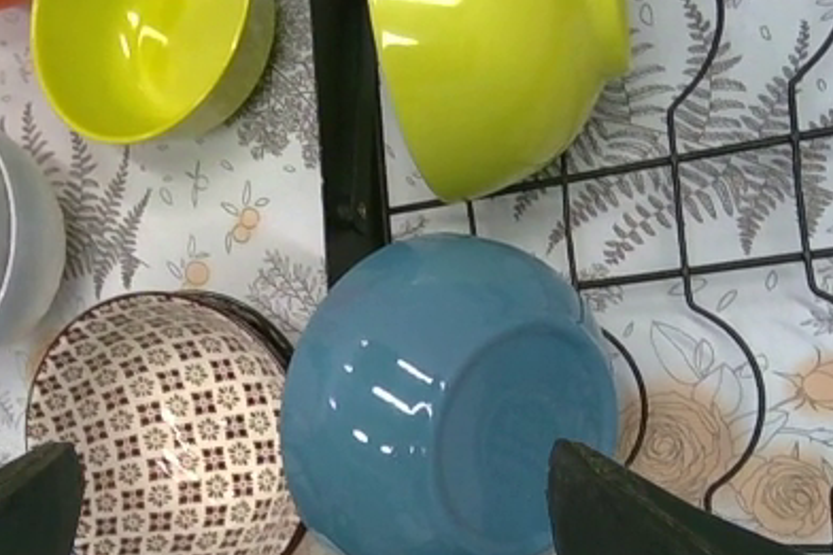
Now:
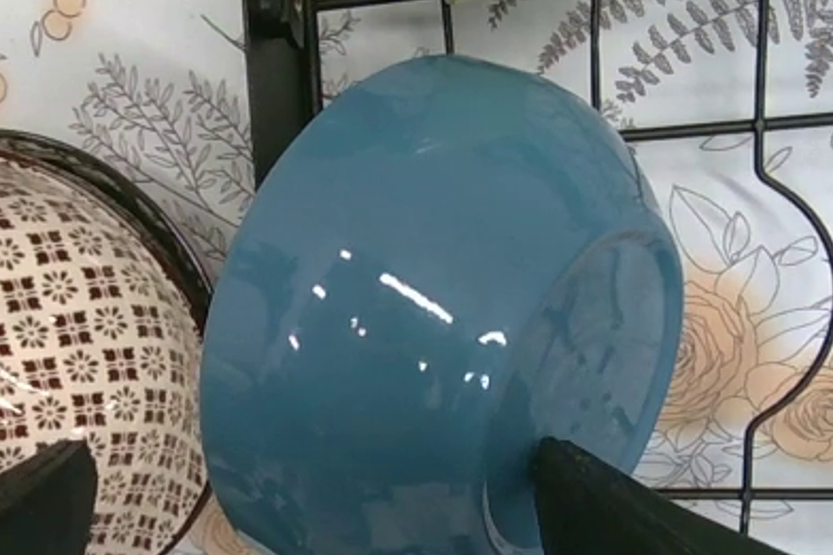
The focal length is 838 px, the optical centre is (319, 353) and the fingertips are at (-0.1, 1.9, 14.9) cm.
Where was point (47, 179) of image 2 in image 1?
[220, 319]
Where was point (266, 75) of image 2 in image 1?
[342, 252]
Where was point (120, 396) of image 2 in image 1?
[263, 475]
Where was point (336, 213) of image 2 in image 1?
[358, 318]
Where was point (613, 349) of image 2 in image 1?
[548, 406]
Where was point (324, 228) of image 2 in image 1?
[351, 327]
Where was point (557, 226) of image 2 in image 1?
[492, 320]
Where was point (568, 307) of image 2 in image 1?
[496, 371]
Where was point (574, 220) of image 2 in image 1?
[497, 319]
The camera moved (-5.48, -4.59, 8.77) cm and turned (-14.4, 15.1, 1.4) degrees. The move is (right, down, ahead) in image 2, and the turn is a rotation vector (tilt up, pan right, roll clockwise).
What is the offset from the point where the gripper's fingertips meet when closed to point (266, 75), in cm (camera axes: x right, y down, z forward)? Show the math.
Match in image 1: (342, 252)
Lens distortion: small
Without the rotation = (342, 252) rotated by (14.4, -15.1, -1.4) degrees = (105, 21)
Shift in x = 105 − 266 = -161 px
Pixels from centre = 105 − 319 = -214 px
Depth = (focal length × move right − pixels from centre × move ahead) ÷ shift = (838 × (-5.48) − (-214) × 8.77) ÷ (-161) = (-4592.24 − (-1876.78)) ÷ (-161) = -2715.46 ÷ (-161) = 16.9 cm
Right of the camera = (x − centre x) × depth ÷ focal length = (266 − 319) × 16.9 ÷ 838 = -1.1 cm
Down from the camera = (y − centre y) × depth ÷ focal length = (75 − 353) × 16.9 ÷ 838 = -5.6 cm
From the fingertips = (right, down, depth) − fingertips = (-1.1, -5.6, 16.9) − (-0.1, 1.9, 14.9) = (-1.0, -7.5, 2.0) cm
If I closed now, would that point be between the fingertips? no
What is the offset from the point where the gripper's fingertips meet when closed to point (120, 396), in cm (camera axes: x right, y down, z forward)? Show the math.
Match in image 1: (263, 475)
Lens distortion: small
Without the rotation = (263, 475) rotated by (14.4, -15.1, -1.4) degrees = (32, 267)
Shift in y = 267 − 396 = -129 px
Pixels from centre = 267 − 353 = -86 px
Depth = (focal length × move down − pixels from centre × move ahead) ÷ shift = (838 × (-4.59) − (-86) × 8.77) ÷ (-129) = (-3846.42 − (-754.22)) ÷ (-129) = -3092.2 ÷ (-129) = 24.0 cm
Right of the camera = (x − centre x) × depth ÷ focal length = (120 − 319) × 24.0 ÷ 838 = -5.7 cm
Down from the camera = (y − centre y) × depth ÷ focal length = (396 − 353) × 24.0 ÷ 838 = 1.2 cm
From the fingertips = (right, down, depth) − fingertips = (-5.7, 1.2, 24.0) − (-0.1, 1.9, 14.9) = (-5.6, -0.7, 9.1) cm
If I closed now, would that point be between the fingertips? no
